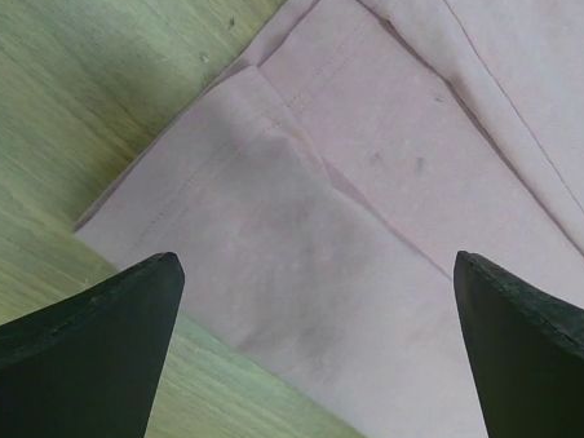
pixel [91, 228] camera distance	20.3 centimeters
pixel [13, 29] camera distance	17.9 centimeters
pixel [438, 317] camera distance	26.7 centimeters
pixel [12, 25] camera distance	17.8 centimeters
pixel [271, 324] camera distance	23.8 centimeters
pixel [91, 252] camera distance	20.6 centimeters
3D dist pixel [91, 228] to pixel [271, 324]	9.0 centimeters
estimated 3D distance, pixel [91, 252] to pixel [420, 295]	15.8 centimeters
